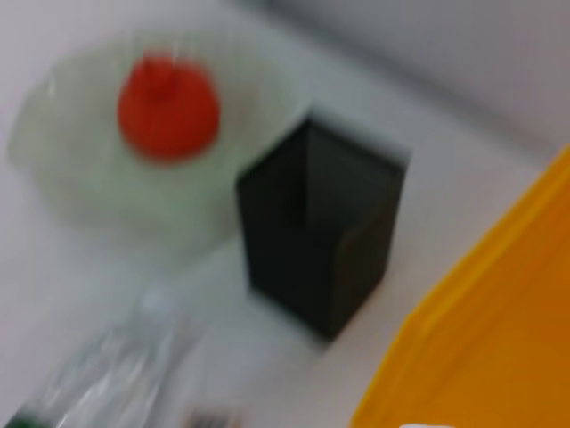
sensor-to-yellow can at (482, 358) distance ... 35 cm
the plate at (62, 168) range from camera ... 44 cm
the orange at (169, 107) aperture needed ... 8 cm
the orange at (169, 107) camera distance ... 43 cm
